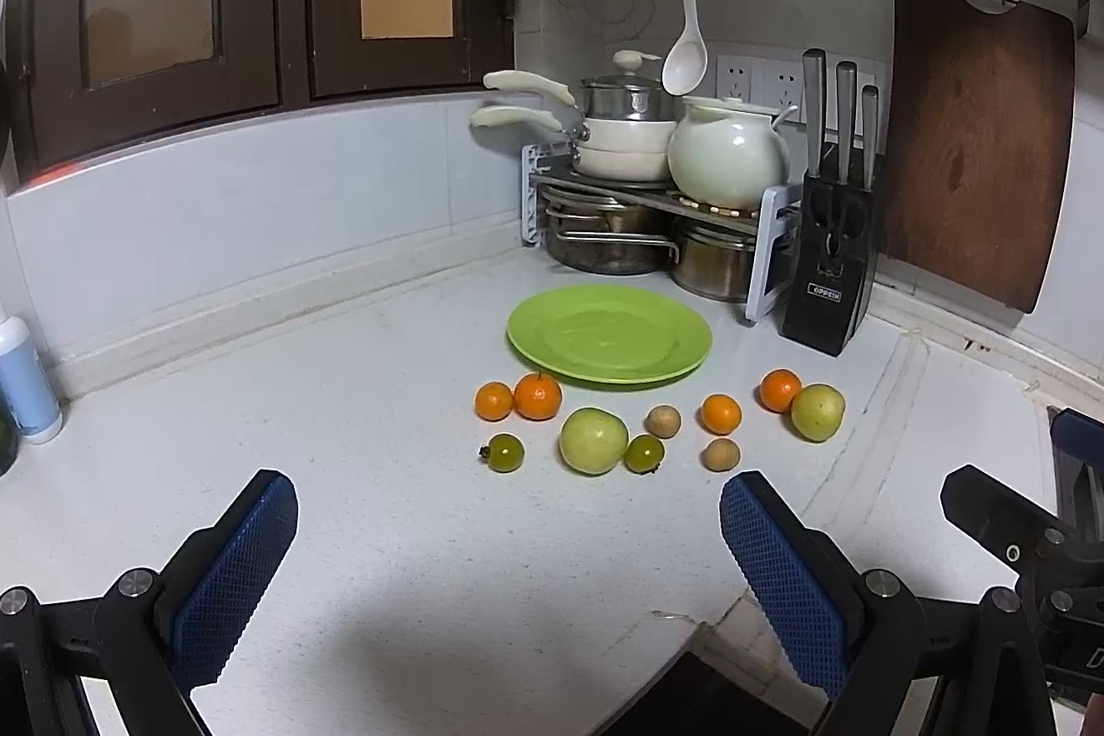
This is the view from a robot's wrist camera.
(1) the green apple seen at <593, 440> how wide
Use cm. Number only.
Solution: 4.9
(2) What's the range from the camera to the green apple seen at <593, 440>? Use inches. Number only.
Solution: 13.9
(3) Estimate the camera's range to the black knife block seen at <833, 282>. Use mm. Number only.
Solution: 491
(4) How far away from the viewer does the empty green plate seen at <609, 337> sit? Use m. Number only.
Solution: 0.551
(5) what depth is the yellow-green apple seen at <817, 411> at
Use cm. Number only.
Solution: 36.9
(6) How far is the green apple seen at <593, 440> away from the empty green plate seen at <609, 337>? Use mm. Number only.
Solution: 215
